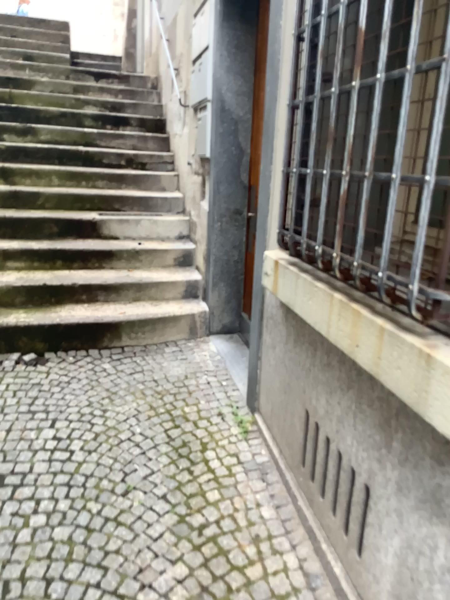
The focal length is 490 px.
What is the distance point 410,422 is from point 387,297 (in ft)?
0.91

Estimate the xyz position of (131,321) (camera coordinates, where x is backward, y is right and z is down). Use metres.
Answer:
(-3.16, -0.60, 0.18)

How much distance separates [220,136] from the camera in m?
3.06

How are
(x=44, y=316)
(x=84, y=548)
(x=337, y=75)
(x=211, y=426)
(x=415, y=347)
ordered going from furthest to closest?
(x=44, y=316)
(x=211, y=426)
(x=84, y=548)
(x=337, y=75)
(x=415, y=347)

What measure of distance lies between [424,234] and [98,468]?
154cm

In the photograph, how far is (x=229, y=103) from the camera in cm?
295

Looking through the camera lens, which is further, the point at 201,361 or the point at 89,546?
the point at 201,361

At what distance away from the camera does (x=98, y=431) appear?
7.04 feet

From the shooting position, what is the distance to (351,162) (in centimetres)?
120

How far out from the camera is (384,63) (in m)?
1.02

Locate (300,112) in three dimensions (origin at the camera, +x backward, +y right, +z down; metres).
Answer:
(-1.58, 0.24, -0.58)

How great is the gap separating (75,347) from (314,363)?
1.84 meters

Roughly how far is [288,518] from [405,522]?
0.67 metres

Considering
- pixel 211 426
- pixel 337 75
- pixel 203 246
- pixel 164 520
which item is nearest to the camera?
pixel 337 75

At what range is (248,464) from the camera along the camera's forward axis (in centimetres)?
195

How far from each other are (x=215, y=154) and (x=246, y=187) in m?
0.35

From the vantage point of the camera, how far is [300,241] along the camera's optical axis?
1.57m

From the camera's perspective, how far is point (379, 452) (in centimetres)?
120

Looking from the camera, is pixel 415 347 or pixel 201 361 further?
pixel 201 361

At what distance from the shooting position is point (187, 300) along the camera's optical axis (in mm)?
3336

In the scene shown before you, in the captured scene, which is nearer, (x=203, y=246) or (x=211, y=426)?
(x=211, y=426)

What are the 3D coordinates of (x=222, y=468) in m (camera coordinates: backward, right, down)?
(-1.92, -0.01, 0.69)

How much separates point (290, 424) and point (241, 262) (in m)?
1.46
